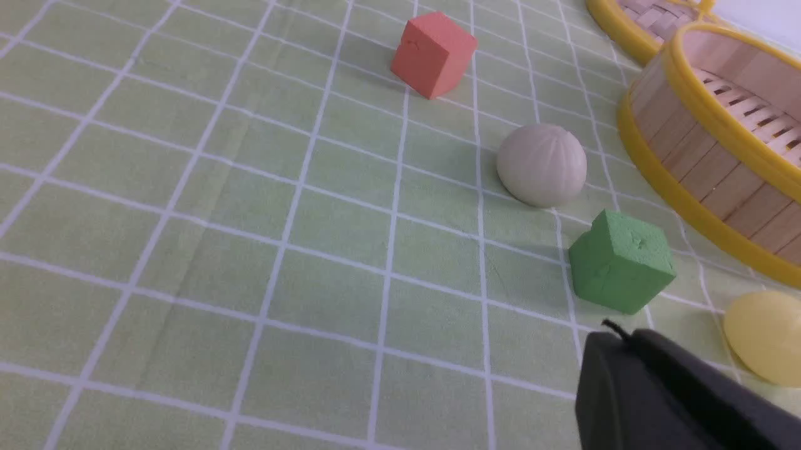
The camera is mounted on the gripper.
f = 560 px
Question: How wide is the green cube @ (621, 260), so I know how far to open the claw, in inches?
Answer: approximately 2.1 inches

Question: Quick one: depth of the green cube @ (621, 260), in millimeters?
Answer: approximately 271 millimeters

